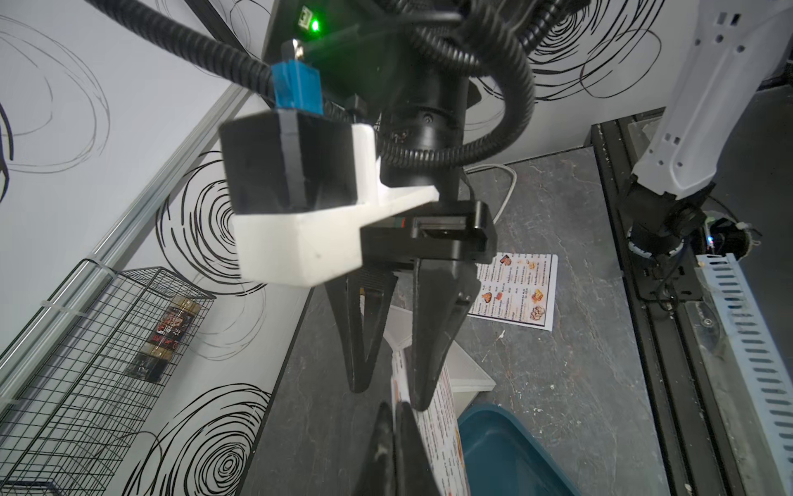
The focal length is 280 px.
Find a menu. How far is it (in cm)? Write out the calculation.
Pixel: (518, 277)
Endpoints: (510, 322), (522, 254)
Span in pixels = sqrt((522 - 510)^2 + (322 - 254)^2) = 69 px
Physical span: about 13.5 cm
Depth = focal length * physical span / span in pixels = 280 * 13.5 / 69 = 54.8 cm
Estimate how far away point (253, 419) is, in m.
0.663
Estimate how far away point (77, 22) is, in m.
0.456
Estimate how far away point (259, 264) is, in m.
0.080
